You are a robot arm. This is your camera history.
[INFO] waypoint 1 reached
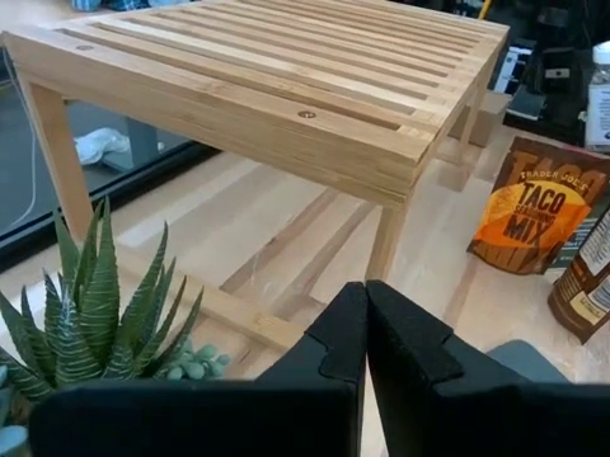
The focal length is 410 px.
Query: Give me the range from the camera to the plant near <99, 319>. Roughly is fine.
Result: 18 centimeters
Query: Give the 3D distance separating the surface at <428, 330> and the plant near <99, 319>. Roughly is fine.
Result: 16 centimeters
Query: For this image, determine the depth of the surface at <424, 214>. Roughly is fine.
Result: 46 centimeters
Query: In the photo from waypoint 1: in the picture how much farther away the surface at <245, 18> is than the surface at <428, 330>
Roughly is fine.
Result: 27 centimeters
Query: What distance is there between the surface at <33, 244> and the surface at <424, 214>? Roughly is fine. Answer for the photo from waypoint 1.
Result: 38 centimeters
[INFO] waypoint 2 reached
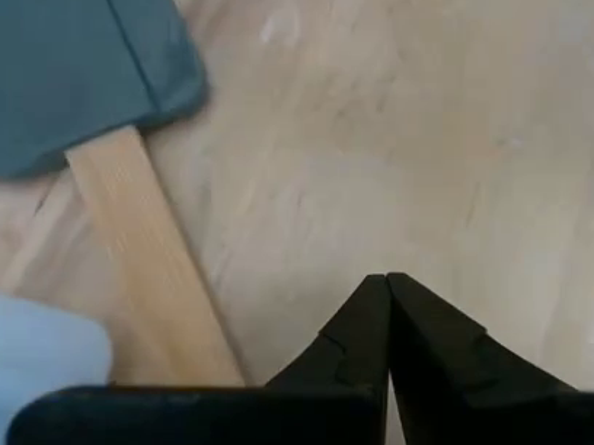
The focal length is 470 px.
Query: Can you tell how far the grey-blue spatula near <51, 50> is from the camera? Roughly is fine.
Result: 13 centimeters
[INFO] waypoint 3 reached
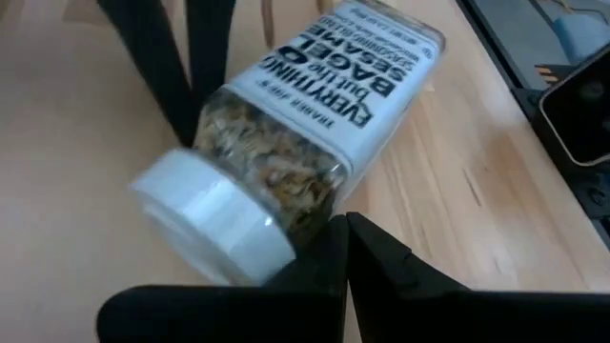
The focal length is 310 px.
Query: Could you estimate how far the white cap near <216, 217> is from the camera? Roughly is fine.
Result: 7 centimeters
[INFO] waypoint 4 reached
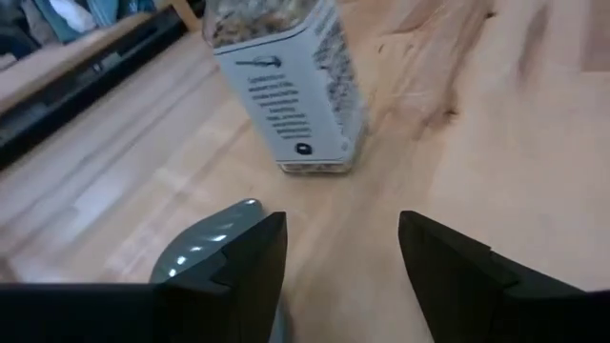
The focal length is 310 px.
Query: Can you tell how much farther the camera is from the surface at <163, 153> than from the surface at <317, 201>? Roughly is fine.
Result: 9 centimeters
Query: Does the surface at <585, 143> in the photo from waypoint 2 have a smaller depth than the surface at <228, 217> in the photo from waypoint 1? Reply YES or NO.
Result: YES
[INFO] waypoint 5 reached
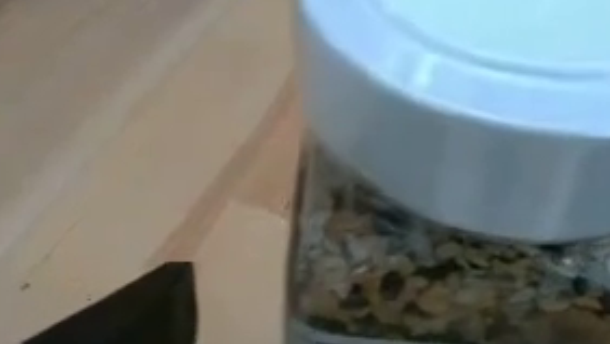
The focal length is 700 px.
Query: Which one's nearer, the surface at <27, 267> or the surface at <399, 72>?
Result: the surface at <399, 72>
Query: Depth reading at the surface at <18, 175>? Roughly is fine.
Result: 20 centimeters
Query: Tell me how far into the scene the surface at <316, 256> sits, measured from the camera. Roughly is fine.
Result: 8 centimeters
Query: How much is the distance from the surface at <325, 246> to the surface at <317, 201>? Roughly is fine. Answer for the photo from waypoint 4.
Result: 3 centimeters
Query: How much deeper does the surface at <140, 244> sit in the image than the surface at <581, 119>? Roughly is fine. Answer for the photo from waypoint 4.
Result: 5 centimeters
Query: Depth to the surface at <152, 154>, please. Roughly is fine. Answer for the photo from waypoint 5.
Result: 21 centimeters
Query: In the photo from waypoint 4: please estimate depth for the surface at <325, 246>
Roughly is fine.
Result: 13 centimeters
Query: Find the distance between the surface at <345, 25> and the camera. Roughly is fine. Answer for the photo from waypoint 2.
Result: 14 centimeters
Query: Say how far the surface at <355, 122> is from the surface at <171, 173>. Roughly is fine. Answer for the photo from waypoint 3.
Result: 5 centimeters
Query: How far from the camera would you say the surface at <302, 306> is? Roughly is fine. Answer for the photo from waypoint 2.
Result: 12 centimeters
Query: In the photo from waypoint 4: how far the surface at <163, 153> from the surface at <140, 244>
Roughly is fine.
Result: 9 centimeters
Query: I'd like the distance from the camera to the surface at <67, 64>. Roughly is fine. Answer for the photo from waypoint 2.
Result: 13 centimeters
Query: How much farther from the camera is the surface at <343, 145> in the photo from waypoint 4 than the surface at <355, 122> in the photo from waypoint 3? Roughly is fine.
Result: 6 centimeters
